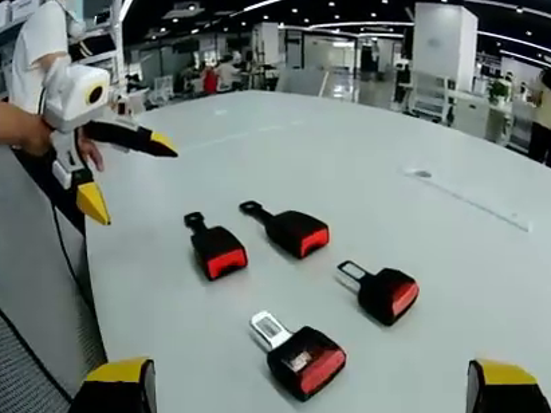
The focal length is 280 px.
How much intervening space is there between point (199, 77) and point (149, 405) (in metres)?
6.07

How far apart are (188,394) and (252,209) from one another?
302 mm

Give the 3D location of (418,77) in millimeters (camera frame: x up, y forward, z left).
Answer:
(2364, 4171, -2421)

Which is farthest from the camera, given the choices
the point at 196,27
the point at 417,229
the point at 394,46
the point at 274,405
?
the point at 196,27

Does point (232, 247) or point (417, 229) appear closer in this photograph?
point (232, 247)

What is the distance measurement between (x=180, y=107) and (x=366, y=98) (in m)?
4.37

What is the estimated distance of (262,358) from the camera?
0.23m

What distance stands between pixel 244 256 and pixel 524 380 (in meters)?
0.30

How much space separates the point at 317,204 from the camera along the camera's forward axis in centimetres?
48.4

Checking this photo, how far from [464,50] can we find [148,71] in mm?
6617

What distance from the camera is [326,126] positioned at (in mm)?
982

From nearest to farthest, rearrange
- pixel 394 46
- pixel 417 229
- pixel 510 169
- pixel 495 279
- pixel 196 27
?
pixel 495 279 → pixel 417 229 → pixel 510 169 → pixel 394 46 → pixel 196 27

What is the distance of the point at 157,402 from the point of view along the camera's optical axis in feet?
0.61

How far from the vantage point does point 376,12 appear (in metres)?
5.28

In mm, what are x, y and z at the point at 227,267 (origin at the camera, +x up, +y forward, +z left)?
(-69, 320, 56)

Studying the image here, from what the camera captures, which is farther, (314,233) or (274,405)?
(314,233)

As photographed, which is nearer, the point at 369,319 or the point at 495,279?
the point at 369,319

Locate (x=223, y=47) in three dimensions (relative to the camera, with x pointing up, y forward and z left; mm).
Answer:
(4090, 6392, 1393)

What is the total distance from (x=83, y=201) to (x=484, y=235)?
58.1cm

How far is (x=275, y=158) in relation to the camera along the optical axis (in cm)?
69.6

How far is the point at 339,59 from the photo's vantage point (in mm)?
5896

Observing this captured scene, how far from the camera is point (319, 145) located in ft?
2.58

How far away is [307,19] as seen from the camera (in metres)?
6.16
